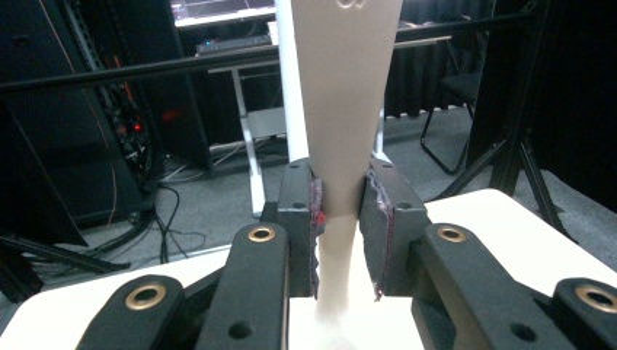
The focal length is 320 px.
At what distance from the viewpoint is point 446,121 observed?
225.6cm

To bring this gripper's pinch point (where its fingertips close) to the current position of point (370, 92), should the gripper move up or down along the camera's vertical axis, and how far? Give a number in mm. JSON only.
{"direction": "up", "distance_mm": 26}

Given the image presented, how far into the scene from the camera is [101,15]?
62.10 inches

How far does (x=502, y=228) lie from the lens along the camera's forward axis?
497mm

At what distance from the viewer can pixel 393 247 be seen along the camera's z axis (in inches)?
3.10

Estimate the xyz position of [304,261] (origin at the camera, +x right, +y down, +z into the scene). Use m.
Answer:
(-0.001, 0.022, 0.080)

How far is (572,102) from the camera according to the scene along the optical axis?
4.120 ft

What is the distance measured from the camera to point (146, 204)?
1.543 metres

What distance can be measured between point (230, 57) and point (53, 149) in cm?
97.4

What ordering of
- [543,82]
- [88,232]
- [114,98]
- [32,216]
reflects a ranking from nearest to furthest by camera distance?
[543,82] < [32,216] < [88,232] < [114,98]

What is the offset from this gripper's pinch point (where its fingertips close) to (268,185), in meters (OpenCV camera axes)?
(-0.222, 0.056, 1.618)

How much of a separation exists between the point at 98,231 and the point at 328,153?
1.799 m

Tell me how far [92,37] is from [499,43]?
73.90 inches

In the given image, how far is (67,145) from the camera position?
1352 millimetres

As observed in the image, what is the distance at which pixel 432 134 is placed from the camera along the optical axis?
2098 mm

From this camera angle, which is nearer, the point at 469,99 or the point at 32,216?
the point at 32,216

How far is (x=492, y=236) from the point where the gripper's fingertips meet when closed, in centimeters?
47.0

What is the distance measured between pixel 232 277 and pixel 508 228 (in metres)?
0.553

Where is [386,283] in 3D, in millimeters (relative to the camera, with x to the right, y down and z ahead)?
(21, 29, 83)

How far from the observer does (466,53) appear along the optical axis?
2.036 metres

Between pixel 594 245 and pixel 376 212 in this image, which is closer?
pixel 376 212

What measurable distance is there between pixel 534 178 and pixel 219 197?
1.458 meters

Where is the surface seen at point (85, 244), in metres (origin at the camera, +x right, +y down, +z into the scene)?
(-0.968, 0.304, 1.363)

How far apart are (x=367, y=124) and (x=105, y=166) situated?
1.644 m

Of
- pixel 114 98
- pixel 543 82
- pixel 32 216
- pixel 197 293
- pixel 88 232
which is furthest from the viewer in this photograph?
pixel 114 98

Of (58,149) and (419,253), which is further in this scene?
(58,149)

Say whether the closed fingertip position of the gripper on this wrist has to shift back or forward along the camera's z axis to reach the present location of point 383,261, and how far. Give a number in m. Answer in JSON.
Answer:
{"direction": "back", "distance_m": 0.031}
